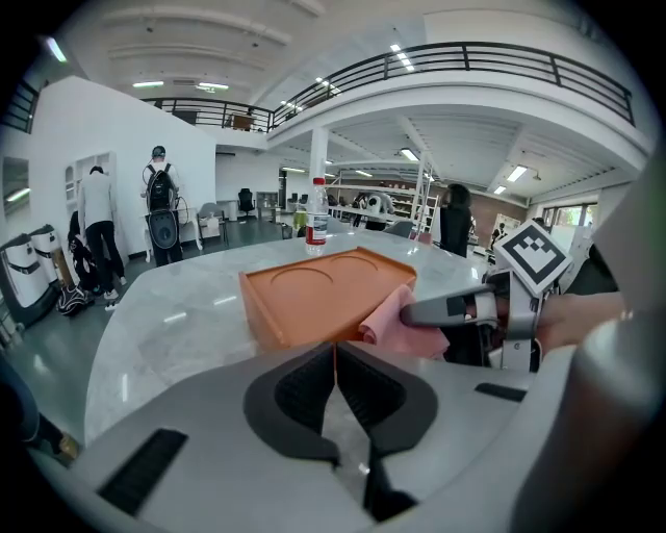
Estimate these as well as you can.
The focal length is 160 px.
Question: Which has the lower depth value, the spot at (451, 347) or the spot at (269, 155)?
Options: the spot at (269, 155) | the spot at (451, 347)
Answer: the spot at (451, 347)

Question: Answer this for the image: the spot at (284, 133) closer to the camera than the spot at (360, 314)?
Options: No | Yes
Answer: No

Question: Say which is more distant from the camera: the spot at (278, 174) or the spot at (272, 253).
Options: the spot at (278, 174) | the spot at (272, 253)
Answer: the spot at (278, 174)

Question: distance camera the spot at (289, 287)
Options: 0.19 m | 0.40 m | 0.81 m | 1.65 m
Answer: 0.19 m

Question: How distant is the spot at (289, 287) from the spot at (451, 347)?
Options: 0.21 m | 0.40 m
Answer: 0.21 m

